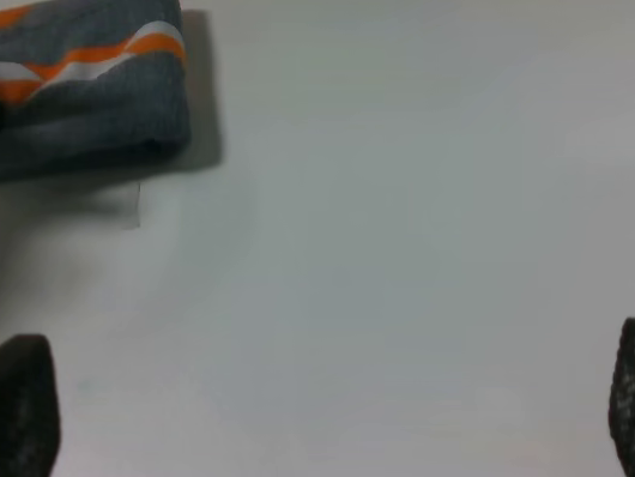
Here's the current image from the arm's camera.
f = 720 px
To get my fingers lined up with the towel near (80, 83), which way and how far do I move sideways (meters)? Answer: It's 0.158 m left.
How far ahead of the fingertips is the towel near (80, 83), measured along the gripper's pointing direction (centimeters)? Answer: That'd be 39.4 cm.
